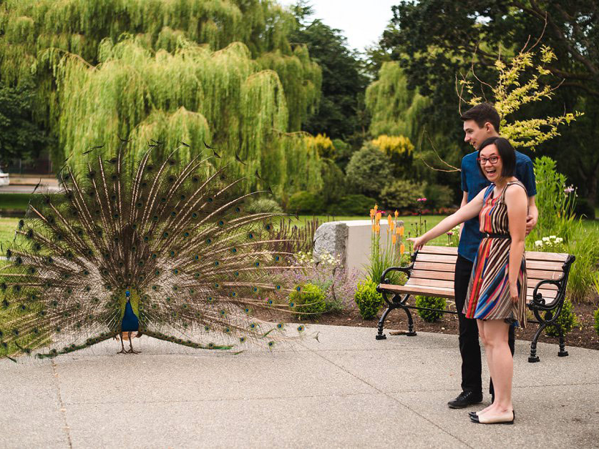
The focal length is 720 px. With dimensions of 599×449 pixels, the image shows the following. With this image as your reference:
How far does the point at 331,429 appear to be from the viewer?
455 centimetres

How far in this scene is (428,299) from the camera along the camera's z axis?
27.2 ft

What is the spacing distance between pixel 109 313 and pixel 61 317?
1.30ft

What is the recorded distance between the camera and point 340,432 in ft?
14.8

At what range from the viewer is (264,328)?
262 inches

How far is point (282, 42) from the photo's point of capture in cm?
2617

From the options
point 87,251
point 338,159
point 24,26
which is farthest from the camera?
point 338,159

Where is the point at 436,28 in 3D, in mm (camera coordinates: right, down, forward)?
(4243, -6066, 22138)

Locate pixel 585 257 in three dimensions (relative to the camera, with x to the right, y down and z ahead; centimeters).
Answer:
(388, 45, 972)

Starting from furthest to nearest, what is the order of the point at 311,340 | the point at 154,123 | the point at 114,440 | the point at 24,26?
1. the point at 24,26
2. the point at 154,123
3. the point at 311,340
4. the point at 114,440

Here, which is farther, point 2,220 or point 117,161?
point 2,220

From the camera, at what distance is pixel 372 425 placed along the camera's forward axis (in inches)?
183

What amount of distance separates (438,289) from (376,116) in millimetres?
30400

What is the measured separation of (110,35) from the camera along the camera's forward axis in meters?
22.6

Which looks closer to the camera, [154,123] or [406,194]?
[154,123]

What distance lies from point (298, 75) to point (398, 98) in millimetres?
11628

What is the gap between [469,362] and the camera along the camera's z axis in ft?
16.5

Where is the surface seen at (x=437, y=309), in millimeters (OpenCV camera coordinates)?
(1512, 936, 7847)

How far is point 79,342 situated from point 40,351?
1.31 ft

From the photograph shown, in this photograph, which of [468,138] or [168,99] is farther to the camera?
[168,99]

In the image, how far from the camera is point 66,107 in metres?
20.0

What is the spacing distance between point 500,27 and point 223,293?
61.5ft

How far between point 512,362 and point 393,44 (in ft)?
66.8
